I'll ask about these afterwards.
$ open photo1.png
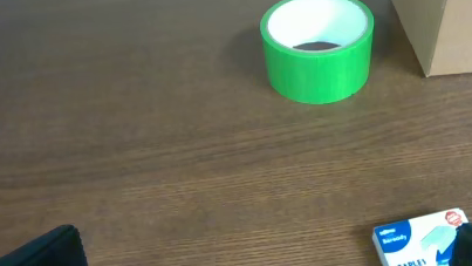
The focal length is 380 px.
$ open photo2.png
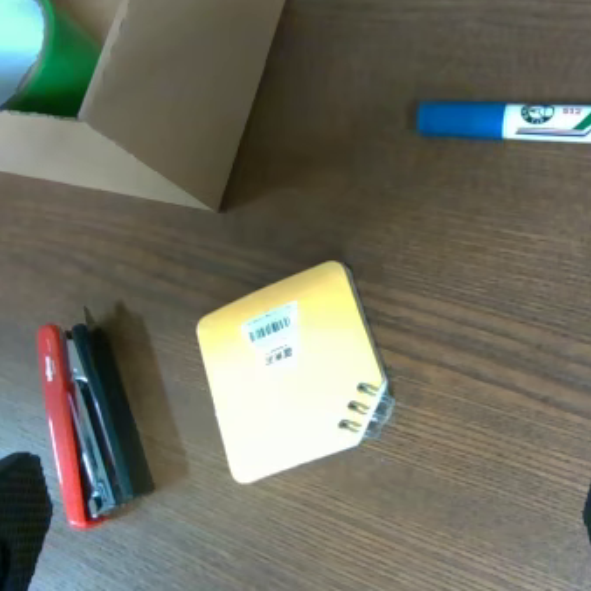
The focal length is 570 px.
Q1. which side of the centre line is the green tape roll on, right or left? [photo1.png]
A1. right

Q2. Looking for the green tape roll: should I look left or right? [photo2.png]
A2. left

